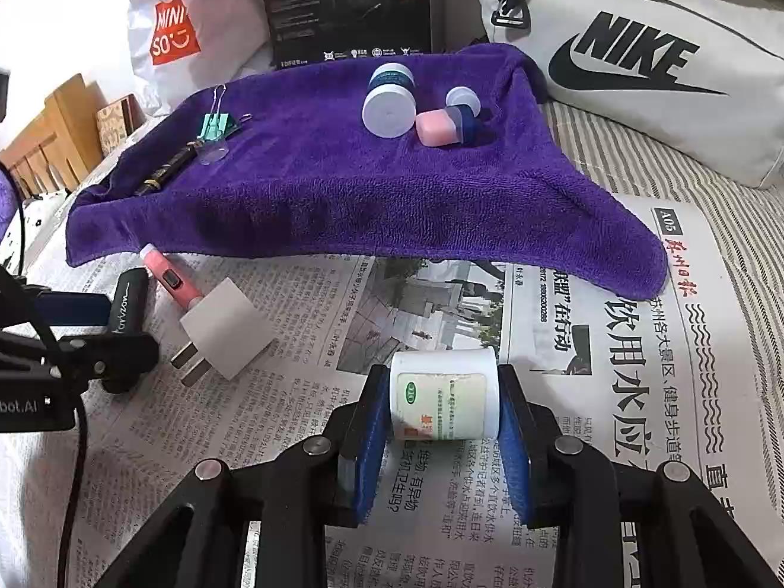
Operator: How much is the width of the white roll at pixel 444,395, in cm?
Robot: 3
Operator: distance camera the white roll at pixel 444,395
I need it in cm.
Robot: 10
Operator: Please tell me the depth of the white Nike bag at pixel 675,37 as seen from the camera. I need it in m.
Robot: 0.18
